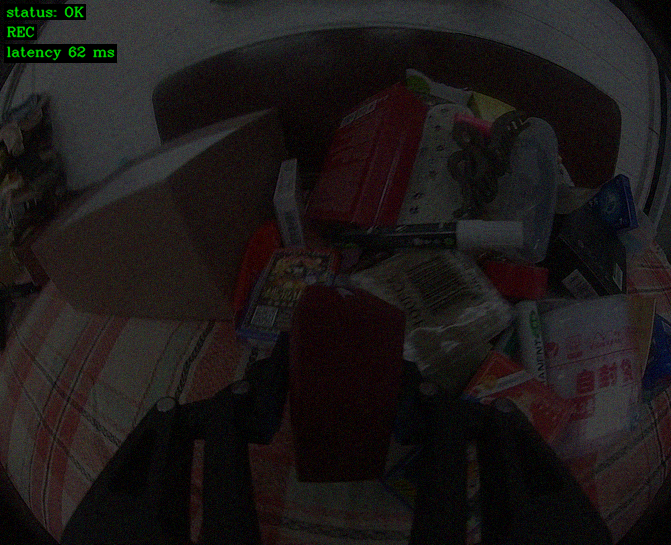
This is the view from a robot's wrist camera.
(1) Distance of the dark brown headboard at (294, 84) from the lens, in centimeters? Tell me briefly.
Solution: Estimated at 28.6 cm.
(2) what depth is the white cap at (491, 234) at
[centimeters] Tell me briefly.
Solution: The depth is 13.6 cm.
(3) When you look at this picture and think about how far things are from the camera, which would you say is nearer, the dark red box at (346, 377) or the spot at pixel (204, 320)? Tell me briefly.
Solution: The dark red box at (346, 377) sits closer.
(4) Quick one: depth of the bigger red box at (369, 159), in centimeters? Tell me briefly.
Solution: I'd estimate 18.8 cm.
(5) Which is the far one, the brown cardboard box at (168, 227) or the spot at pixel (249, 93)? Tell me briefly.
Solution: The spot at pixel (249, 93), I'd say.
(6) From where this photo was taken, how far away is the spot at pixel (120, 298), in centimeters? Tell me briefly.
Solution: It's roughly 17.4 cm from the lens.
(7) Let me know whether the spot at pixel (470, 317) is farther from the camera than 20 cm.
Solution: no
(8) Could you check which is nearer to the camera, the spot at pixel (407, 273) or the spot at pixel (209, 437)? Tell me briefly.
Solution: Closer: the spot at pixel (209, 437)
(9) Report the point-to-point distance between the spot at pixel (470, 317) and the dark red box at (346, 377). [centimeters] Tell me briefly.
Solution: Somewhere around 8.9 cm.
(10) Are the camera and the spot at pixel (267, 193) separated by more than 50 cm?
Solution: no
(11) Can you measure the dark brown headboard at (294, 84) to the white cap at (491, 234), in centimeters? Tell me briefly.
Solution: roughly 32.2 cm
